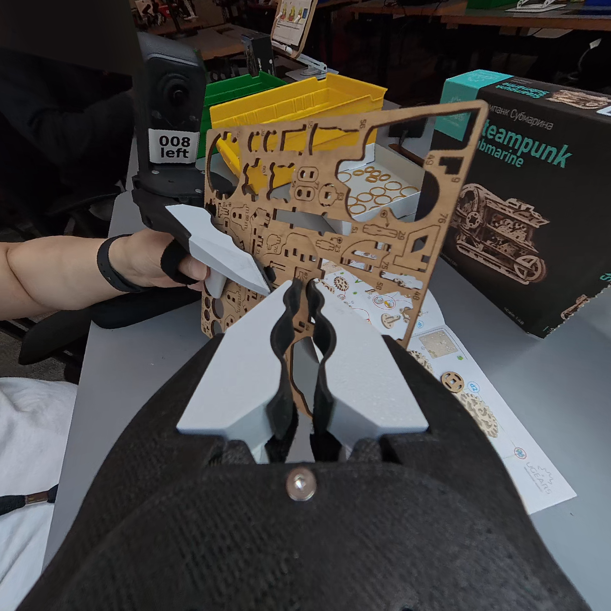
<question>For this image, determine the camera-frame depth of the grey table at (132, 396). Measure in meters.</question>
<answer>roughly 0.270 metres</answer>
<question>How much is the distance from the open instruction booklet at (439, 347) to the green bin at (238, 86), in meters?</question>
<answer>roughly 0.889 metres</answer>
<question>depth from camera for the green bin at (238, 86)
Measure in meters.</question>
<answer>roughly 0.737 metres</answer>
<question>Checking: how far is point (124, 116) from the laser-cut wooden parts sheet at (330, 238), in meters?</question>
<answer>roughly 1.031 metres</answer>
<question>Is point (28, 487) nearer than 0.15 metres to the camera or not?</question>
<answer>no</answer>
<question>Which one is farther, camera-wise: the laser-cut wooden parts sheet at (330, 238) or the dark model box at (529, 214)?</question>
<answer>the dark model box</answer>
